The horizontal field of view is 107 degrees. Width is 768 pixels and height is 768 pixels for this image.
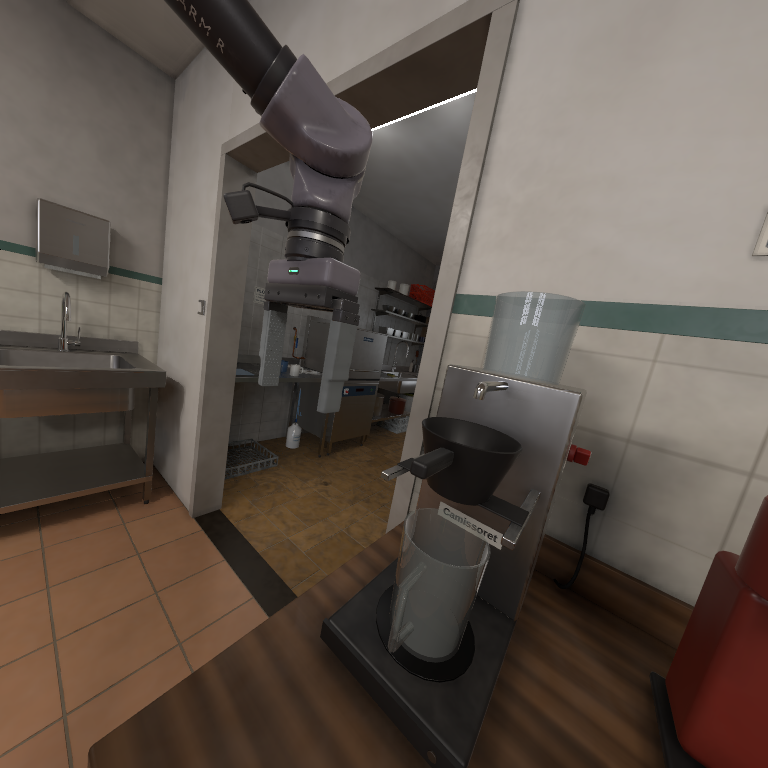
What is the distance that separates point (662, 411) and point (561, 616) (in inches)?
15.94

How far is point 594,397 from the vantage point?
21.98 inches

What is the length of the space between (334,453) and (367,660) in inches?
112.11

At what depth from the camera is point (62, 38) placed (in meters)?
1.537

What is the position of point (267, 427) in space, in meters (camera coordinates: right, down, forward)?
(-1.274, 0.476, 3.101)

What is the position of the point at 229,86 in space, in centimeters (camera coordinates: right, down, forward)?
(-79.2, -152.5, 145.4)

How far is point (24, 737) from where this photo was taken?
2.678 feet

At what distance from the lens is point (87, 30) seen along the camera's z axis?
1.593 metres

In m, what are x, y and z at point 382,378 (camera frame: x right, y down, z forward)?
(-0.019, -0.069, 3.546)

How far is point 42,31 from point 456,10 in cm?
230.4

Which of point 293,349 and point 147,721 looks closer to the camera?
point 147,721

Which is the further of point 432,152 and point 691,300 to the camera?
point 432,152

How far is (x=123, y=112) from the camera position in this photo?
5.798ft

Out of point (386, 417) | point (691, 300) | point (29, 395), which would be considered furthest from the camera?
point (386, 417)

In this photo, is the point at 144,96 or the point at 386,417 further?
the point at 386,417

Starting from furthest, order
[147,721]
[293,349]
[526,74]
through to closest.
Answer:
1. [293,349]
2. [526,74]
3. [147,721]

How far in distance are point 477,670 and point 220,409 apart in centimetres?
180.4

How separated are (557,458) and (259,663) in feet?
1.529

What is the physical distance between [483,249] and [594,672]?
2.628ft

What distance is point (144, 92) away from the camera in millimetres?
1816

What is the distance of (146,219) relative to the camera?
196.3 cm

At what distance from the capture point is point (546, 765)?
0.310 meters

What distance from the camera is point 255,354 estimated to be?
2800 mm
